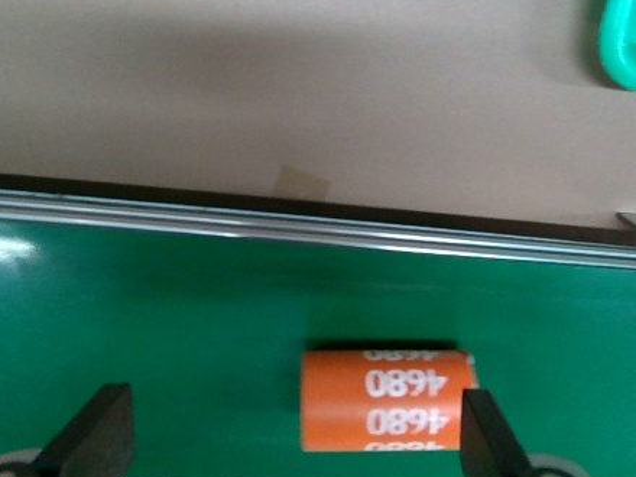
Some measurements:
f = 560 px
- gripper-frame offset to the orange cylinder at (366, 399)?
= right: 0.9 in, down: 1.6 in, forward: 3.3 in
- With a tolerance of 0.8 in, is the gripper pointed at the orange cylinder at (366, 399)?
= no
